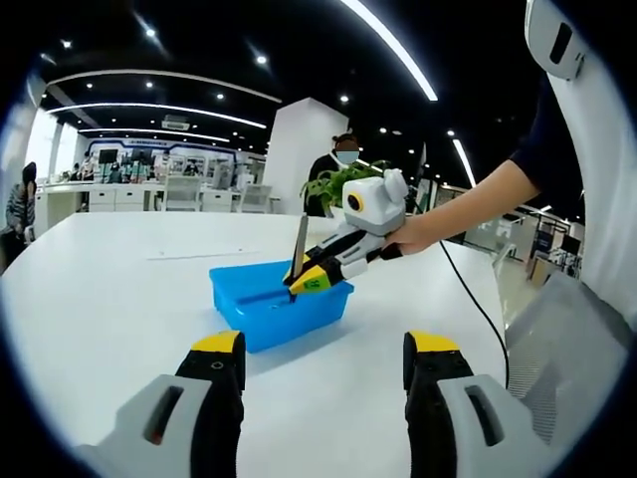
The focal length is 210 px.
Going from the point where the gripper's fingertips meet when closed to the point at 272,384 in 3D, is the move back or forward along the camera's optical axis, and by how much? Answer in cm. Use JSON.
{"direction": "forward", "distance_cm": 3.8}

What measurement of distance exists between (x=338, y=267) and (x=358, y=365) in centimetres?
11.8

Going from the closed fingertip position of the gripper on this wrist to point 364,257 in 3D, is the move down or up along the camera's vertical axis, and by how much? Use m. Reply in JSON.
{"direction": "up", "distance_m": 0.037}

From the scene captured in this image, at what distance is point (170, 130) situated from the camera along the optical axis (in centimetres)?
405.6

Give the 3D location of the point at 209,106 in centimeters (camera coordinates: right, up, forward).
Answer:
(-260.5, 306.4, 358.5)

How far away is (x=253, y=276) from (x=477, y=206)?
338mm

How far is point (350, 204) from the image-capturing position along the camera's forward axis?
0.268m

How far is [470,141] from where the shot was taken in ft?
10.466

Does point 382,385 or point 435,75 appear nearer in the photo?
point 382,385

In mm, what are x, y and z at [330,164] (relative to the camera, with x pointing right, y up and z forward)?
(66, 628, 1689)

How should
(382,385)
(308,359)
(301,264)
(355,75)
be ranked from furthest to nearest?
(355,75) > (301,264) > (308,359) > (382,385)

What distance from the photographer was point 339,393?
0.156m

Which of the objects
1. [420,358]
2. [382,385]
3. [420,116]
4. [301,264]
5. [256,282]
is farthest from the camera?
[420,116]

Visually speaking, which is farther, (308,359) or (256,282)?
(256,282)

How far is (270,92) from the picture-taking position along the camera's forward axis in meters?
3.136

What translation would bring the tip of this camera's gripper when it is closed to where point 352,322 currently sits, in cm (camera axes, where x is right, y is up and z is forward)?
(3.9, -6.1, 17.0)

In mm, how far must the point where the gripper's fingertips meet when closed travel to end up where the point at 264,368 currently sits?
107

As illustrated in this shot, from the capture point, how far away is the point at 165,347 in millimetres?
151

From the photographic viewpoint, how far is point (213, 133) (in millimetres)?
4808

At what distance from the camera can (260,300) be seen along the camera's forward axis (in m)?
0.294

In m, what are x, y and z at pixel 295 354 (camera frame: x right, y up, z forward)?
(-0.030, -0.124, 0.203)

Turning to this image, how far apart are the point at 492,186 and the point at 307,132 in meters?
3.292

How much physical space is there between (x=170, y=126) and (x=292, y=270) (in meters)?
6.276

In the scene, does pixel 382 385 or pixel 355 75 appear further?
pixel 355 75

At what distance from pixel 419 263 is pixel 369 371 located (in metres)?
0.583

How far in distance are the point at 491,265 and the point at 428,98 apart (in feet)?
7.785

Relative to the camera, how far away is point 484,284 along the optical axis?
54.2 centimetres
